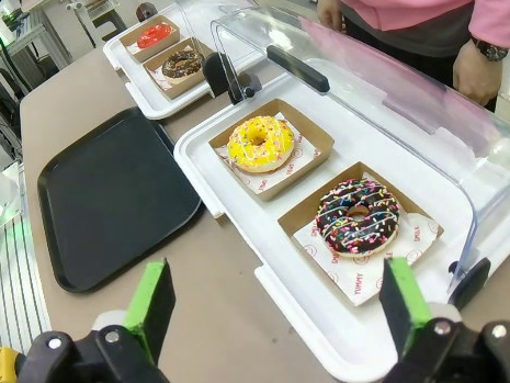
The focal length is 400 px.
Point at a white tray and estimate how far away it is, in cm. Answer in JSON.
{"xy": [350, 339], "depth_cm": 35.9}
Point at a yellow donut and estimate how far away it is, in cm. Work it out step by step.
Location: (262, 142)
Opposite edges: (228, 144), (293, 144)
Apparent size = 293 - 228 = 65 px
Real size: about 9.2 cm
Depth = focal length * real size / apparent size = 400 * 9.2 / 65 = 56.6 cm
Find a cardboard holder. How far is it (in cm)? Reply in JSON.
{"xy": [323, 142], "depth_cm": 53.7}
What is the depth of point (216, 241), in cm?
49.6
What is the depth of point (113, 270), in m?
0.49
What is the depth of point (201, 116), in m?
0.68
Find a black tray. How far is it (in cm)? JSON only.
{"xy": [115, 194], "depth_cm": 61.1}
